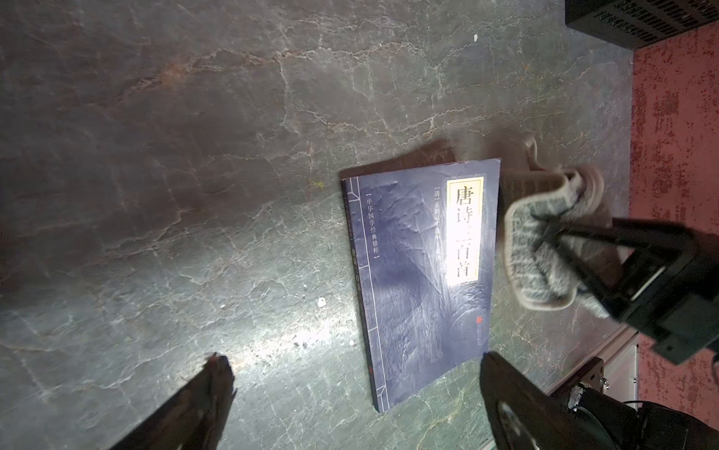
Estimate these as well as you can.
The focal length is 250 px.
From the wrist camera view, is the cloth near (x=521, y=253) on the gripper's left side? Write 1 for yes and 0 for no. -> 0
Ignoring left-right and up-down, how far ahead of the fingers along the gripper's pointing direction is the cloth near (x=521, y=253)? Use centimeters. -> Roughly 13.5 centimeters.
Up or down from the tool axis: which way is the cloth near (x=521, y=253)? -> Down.
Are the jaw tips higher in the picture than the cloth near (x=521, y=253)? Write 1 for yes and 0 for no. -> 0.
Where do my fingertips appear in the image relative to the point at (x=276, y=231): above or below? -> Below.
